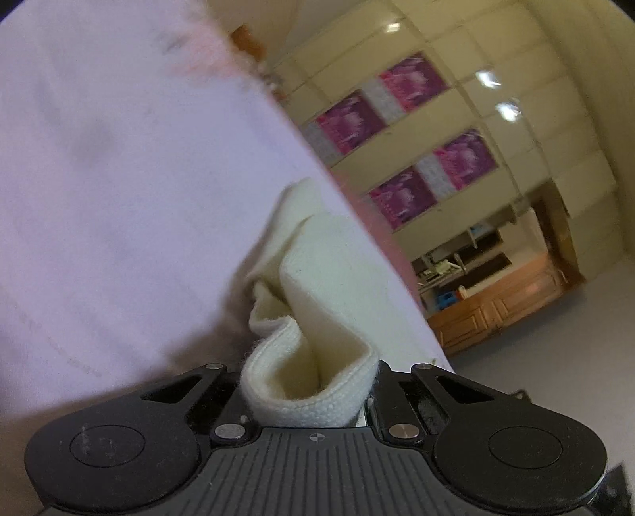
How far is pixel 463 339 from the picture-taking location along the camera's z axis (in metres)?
2.908

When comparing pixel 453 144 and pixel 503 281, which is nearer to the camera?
pixel 453 144

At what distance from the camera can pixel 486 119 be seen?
6.180 ft

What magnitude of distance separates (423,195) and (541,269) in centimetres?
188.4

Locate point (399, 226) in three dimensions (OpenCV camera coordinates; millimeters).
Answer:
(693, -449, 2488)

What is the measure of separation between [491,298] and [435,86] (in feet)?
7.978

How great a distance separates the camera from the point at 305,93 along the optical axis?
2051mm

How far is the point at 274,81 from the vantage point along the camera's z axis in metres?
2.001

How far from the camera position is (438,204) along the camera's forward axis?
7.654 ft

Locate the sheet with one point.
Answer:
(119, 198)

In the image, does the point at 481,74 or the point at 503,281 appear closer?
the point at 481,74

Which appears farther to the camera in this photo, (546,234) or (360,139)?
(546,234)

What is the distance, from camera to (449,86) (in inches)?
71.97

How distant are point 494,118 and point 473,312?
7.117 feet

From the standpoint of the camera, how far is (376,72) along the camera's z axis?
74.27 inches

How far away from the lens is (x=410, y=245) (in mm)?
2562

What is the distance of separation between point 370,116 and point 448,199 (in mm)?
942

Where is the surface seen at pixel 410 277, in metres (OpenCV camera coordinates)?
(0.582, -0.005, 1.835)
